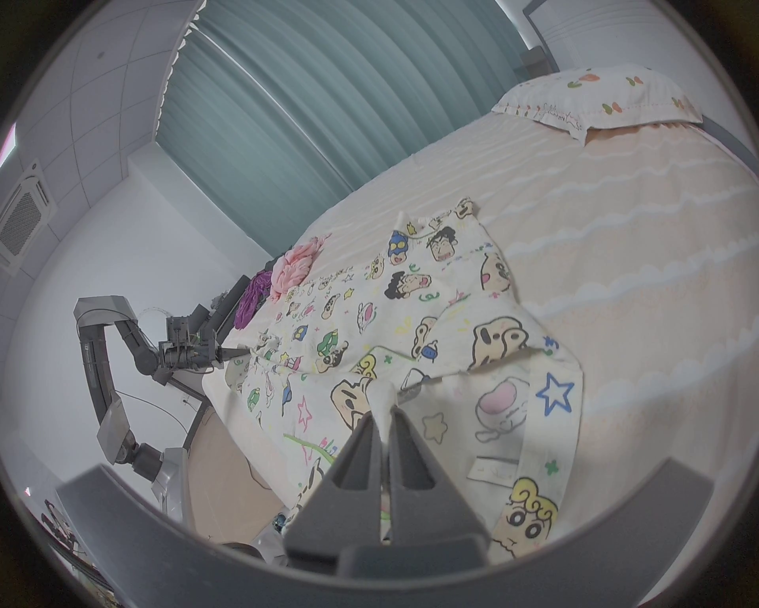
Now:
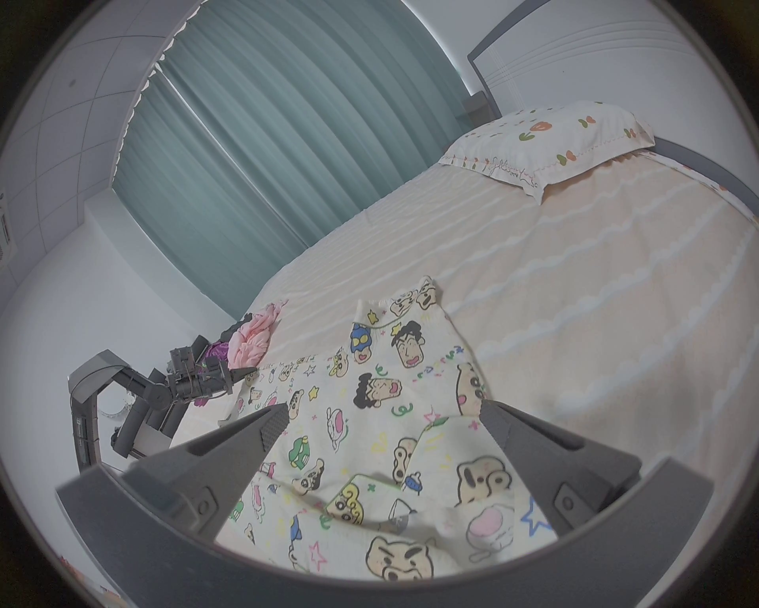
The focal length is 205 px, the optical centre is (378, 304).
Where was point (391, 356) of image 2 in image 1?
[425, 255]
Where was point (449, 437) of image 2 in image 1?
[469, 307]
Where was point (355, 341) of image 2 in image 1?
[392, 246]
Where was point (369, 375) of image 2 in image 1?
[402, 273]
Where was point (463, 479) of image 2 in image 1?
[479, 337]
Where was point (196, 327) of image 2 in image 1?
[240, 266]
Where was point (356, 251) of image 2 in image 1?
[401, 187]
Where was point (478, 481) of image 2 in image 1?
[494, 338]
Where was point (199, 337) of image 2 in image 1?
[243, 277]
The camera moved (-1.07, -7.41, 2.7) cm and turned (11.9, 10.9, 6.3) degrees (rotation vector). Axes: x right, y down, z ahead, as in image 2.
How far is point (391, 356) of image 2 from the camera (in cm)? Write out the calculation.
Same point in image 1: (425, 255)
Lens distortion: small
Corrected for the turn = (425, 255) rotated by (-11.9, -10.9, -6.3) degrees = (381, 297)
Shift in y = 297 - 356 = -59 px
Pixels from centre = 297 - 304 = -7 px
Depth = (focal length × move down - pixels from centre × move ahead) / shift = (205 × (-7.41) - (-7) × 2.7) / (-59) = (-1519.05 - (-18.9)) / (-59) = -1500.15 / (-59) = 25.4 cm
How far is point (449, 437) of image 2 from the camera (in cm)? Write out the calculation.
Same point in image 1: (469, 307)
Lens distortion: too large to triangulate
Depth ≈ 13.8 cm
